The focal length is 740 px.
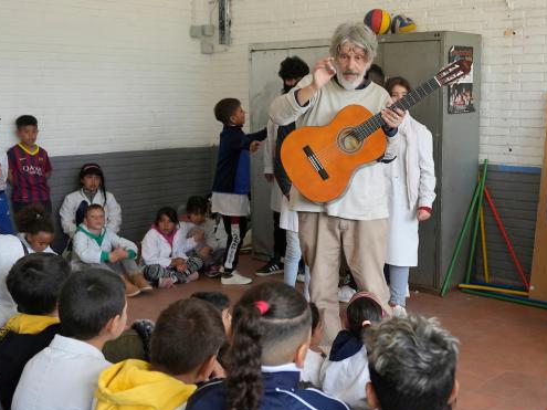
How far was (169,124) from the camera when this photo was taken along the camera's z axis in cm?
771

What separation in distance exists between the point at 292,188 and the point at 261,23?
158 inches

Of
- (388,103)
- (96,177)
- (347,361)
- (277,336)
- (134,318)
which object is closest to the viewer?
(277,336)

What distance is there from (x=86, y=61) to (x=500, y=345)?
462 centimetres

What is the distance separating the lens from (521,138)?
17.9ft

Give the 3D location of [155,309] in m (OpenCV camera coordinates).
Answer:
(-0.84, 0.76, 5.41)

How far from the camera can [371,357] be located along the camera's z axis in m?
1.62

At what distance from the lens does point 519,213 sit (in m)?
5.50

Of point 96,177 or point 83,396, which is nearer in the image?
point 83,396

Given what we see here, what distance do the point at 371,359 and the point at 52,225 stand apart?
3.53 metres

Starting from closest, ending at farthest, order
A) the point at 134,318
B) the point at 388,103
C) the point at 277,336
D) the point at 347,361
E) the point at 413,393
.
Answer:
the point at 413,393, the point at 277,336, the point at 347,361, the point at 388,103, the point at 134,318

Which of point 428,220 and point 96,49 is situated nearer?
point 428,220

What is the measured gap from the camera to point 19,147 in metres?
6.45

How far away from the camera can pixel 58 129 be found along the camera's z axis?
691cm

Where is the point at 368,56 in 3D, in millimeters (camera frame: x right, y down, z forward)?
(458, -710, 3514)

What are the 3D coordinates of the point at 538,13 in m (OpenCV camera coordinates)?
(1.93, -1.40, 5.24)

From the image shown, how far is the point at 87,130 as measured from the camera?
7.11m

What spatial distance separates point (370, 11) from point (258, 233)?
2258mm

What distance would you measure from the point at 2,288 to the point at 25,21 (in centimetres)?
450

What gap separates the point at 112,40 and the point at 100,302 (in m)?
5.37

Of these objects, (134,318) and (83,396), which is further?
(134,318)

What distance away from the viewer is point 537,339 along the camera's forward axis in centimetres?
445

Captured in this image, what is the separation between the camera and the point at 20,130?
21.1 feet
